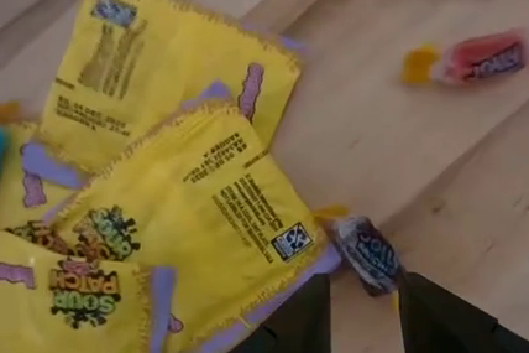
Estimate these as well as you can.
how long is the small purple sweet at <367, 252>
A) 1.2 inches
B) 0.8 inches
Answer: A
